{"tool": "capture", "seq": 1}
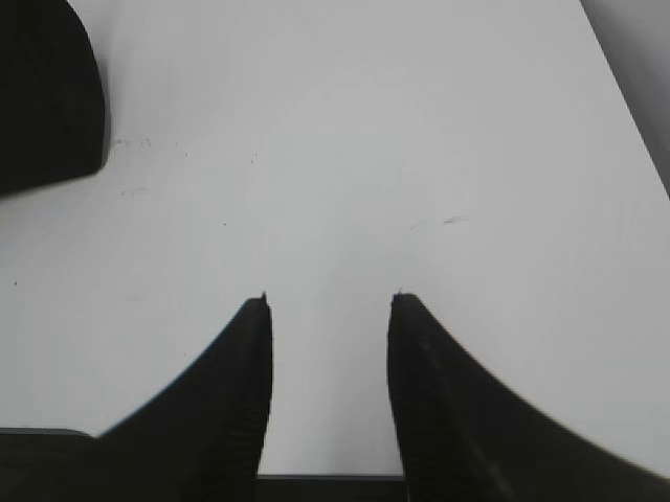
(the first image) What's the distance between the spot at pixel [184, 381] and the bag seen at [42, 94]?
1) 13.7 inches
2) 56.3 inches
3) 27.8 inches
1
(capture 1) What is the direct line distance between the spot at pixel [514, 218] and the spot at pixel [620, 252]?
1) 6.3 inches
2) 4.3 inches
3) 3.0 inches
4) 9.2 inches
3
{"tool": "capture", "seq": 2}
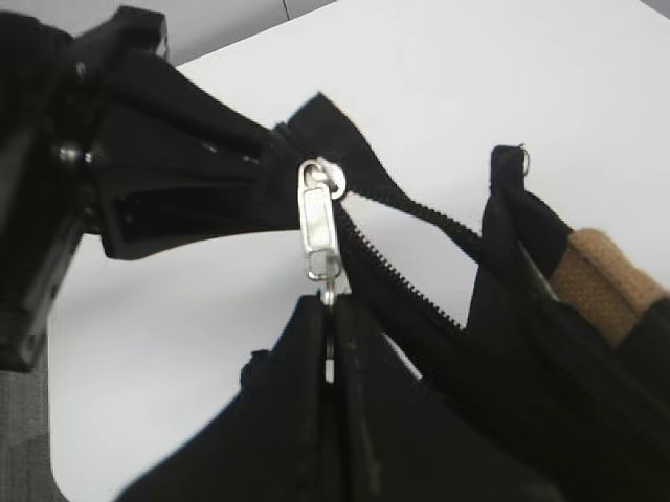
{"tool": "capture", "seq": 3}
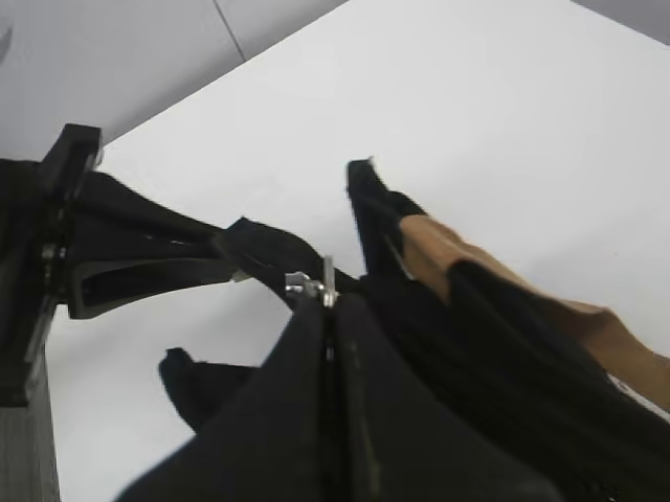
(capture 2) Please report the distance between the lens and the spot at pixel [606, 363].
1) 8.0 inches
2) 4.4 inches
2
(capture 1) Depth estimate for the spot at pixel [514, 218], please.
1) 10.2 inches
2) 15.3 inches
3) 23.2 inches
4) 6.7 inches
2
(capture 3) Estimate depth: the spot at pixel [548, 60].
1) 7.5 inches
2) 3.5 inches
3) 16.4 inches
3
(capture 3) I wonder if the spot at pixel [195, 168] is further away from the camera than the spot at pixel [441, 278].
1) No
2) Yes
2
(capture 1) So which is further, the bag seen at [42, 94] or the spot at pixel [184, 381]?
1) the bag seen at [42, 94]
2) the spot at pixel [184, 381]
1
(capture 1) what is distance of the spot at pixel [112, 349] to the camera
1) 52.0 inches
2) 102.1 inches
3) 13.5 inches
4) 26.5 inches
3
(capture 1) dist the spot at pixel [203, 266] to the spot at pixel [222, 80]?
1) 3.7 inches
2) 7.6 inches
2
